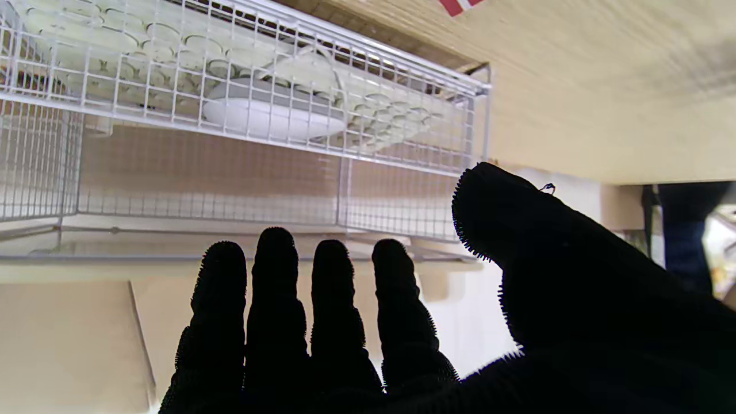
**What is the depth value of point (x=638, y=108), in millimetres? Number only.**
357

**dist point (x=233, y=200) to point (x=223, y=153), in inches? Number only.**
2.5

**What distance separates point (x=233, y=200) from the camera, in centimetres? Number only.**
42.7

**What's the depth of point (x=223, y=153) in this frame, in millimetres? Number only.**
424

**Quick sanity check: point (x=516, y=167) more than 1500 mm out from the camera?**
no

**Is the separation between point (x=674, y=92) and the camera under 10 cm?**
no

